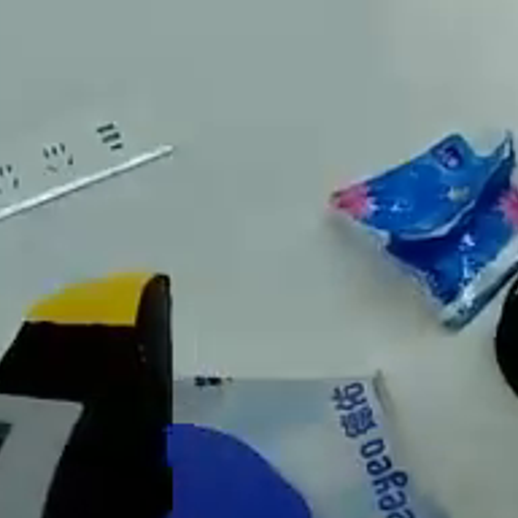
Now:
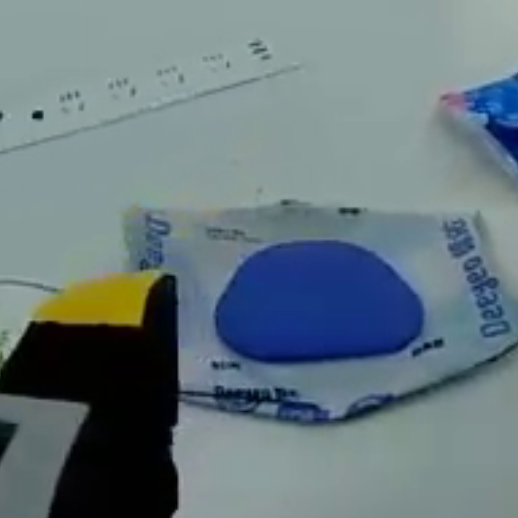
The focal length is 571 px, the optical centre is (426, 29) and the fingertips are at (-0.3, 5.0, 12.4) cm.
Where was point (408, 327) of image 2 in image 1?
out of view
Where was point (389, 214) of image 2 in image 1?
[262, 382]
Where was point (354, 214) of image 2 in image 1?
[215, 385]
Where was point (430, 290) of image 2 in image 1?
[318, 486]
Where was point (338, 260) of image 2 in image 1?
[196, 450]
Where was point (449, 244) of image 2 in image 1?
[342, 417]
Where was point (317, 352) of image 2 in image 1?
out of view
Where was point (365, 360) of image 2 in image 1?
out of view
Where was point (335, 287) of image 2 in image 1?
[195, 487]
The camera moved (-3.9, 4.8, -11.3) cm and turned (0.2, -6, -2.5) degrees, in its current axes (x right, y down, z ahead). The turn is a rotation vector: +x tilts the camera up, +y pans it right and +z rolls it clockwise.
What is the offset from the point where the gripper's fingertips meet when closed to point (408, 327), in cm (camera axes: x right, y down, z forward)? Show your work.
In image 1: out of view, so can't triangulate
Depth by eye ~ 27.6 cm
Right of the camera ~ -0.9 cm
Down from the camera ~ 16.0 cm
From the fingertips = (right, down, depth) - fingertips = (-0.9, 16.0, 27.6) - (-0.3, 5.0, 12.4) = (-0.6, 11.0, 15.2) cm
Between the fingers? no
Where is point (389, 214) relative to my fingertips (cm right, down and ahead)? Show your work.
In image 1: (262, 382)
Lens distortion: too large to triangulate
Depth by eye ~ 33.9 cm
Right of the camera ~ -2.2 cm
Down from the camera ~ 11.4 cm
From the fingertips = (right, down, depth) - fingertips = (-2.2, 11.4, 33.9) - (-0.3, 5.0, 12.4) = (-1.9, 6.4, 21.5) cm
Between the fingers? no
